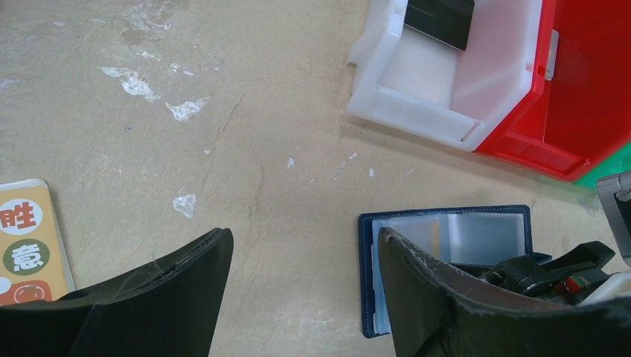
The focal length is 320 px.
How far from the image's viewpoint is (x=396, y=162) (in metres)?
0.285

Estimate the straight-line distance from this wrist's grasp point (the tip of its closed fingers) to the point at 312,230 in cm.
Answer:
11.2

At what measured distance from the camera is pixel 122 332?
0.065 metres

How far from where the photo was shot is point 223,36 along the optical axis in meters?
0.246

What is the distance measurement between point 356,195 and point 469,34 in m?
0.189

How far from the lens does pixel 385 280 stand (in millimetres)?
133

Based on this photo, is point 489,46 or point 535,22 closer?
point 535,22

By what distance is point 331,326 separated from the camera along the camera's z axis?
26.0cm

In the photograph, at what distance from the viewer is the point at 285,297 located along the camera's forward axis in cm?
25.0

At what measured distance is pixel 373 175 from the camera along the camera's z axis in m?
0.278

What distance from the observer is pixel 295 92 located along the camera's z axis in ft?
0.855

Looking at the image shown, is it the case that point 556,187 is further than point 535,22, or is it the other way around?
point 556,187

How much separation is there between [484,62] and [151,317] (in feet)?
0.977

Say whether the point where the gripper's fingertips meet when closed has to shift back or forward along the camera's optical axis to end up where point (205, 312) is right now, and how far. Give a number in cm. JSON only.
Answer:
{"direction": "back", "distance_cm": 3.6}

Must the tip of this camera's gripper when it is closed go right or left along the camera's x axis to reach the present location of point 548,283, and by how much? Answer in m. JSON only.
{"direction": "right", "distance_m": 0.120}

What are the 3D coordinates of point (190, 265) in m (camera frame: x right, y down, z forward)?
(-0.040, 0.026, 0.099)

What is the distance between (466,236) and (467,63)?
0.516 feet

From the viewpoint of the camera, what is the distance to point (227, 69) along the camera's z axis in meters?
0.245

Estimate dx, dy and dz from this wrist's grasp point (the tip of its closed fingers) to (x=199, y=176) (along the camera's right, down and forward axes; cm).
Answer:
(-8.1, -2.9, 8.8)

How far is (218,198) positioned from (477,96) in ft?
0.749

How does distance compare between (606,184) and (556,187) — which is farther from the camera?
(556,187)

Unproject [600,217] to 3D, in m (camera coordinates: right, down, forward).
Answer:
(0.318, 0.041, 0.359)

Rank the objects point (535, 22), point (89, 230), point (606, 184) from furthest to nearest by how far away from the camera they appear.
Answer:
1. point (535, 22)
2. point (89, 230)
3. point (606, 184)

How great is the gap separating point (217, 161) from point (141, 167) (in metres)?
0.052

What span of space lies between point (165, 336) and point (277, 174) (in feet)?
0.577

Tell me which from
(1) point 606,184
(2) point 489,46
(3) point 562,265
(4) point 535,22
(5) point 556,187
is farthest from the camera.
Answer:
(5) point 556,187

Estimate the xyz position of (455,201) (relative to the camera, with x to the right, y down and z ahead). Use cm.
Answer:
(12.8, 1.8, 30.1)
